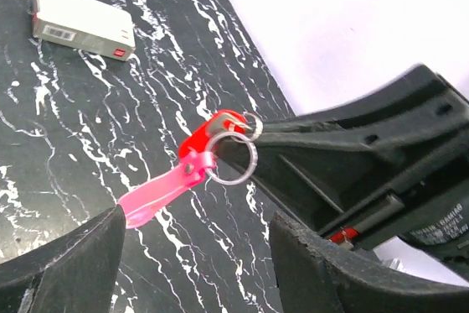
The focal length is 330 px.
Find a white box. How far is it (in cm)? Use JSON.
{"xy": [69, 19], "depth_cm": 36.7}
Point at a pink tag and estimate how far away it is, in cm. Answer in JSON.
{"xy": [150, 196], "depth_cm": 20.2}
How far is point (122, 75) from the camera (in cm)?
42.8
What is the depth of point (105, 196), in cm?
35.3
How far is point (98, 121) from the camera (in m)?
0.381
